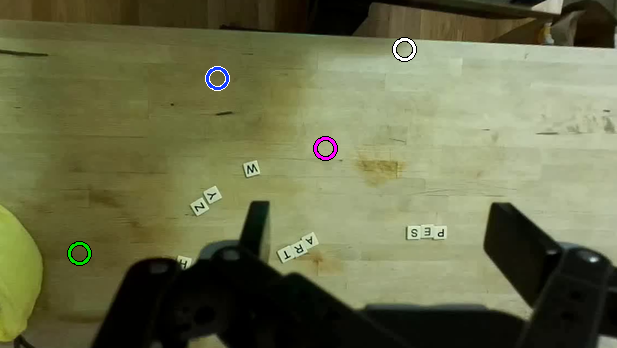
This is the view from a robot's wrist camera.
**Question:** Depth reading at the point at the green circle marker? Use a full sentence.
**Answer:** In camera coordinates, the point at the green circle marker has a depth of 528mm.

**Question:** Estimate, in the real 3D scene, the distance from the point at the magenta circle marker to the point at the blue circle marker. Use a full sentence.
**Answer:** distance from the point at the magenta circle marker to the point at the blue circle marker is roughly 168mm

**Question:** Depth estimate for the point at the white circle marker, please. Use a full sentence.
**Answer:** In this image, the depth of the point at the white circle marker is roughly 536mm.

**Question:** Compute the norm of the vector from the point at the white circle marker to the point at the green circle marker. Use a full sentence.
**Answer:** Measured in 3D, the distance from the point at the white circle marker to the point at the green circle marker is 508mm.

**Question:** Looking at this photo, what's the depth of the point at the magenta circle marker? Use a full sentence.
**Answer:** The estimated depth of the point at the magenta circle marker from the camera is 542mm.

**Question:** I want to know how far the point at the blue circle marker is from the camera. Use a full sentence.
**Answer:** The point at the blue circle marker is at a depth of 519mm.

